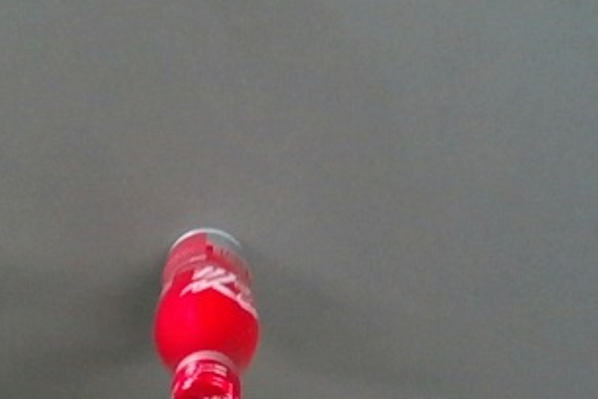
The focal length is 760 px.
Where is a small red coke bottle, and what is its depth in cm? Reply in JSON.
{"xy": [206, 331], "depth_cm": 32.7}
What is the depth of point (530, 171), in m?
0.456
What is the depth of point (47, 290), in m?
0.476
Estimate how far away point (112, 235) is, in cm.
46.5
